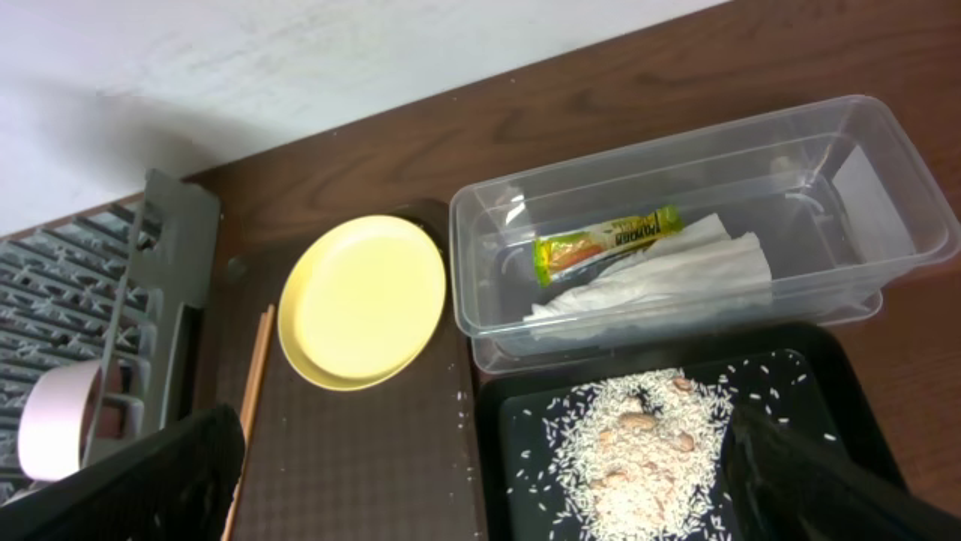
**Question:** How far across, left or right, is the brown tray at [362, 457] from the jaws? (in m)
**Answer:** Roughly 0.105 m to the left.

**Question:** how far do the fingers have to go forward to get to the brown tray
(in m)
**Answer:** Looks like 0.257 m.

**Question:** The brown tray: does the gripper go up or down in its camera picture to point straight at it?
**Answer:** I'd say down.

